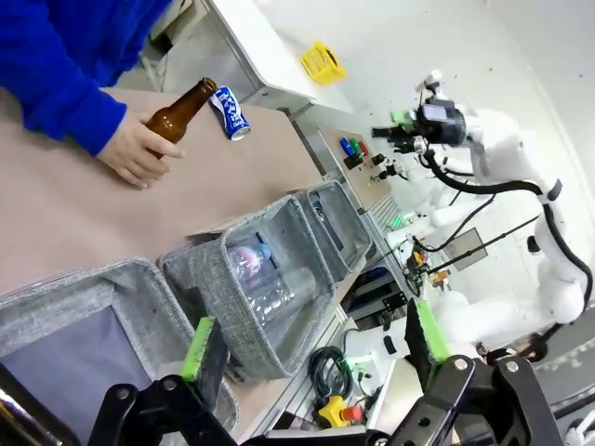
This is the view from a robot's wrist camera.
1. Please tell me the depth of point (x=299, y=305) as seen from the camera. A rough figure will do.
2 feet
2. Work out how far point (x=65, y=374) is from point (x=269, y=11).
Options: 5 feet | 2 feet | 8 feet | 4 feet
8 feet
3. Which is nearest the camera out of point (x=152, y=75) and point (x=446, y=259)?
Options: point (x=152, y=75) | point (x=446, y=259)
point (x=152, y=75)
